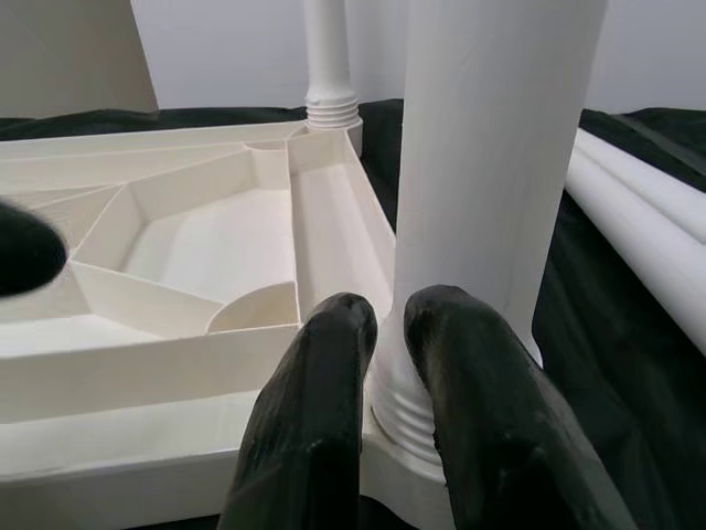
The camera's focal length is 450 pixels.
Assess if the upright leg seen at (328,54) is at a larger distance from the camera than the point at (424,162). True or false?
true
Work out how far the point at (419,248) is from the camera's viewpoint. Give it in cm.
about 10.2 centimetres
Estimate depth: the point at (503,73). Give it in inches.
about 3.1 inches
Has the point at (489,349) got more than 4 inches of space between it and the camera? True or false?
false
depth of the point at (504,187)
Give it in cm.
about 8.8 centimetres
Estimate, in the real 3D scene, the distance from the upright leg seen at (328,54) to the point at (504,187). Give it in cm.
about 34.9 centimetres
